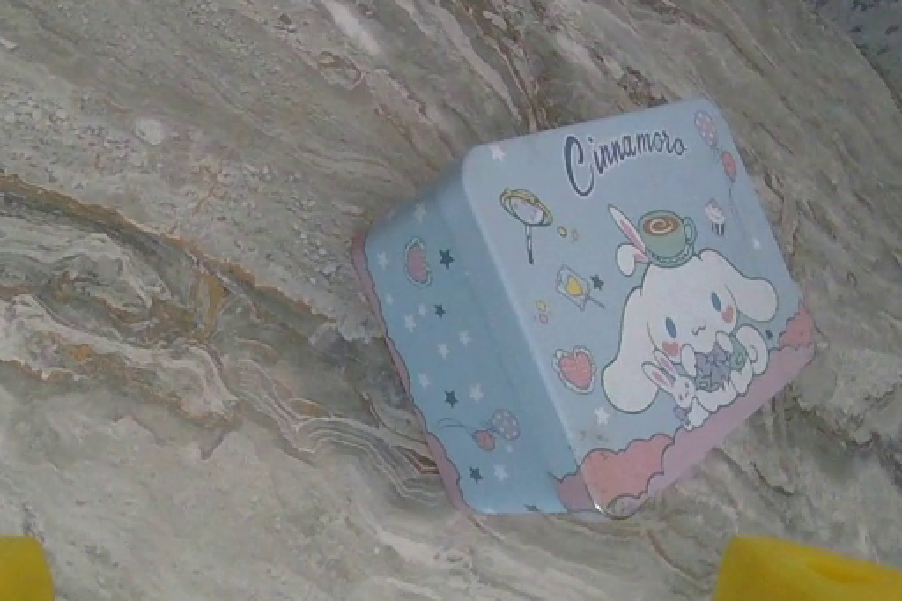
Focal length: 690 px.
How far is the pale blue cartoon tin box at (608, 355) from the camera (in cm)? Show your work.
True span ~ 12.8 cm
Edges: (519, 138), (663, 487)
Span in pixels = sqrt((663 - 519)**2 + (487 - 138)**2) = 378 px
Depth = focal length * true span / span in pixels = 690 * 12.8 / 378 = 23.4 cm
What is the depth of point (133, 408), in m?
0.219
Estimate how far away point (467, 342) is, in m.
0.237
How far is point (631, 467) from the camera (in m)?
0.227
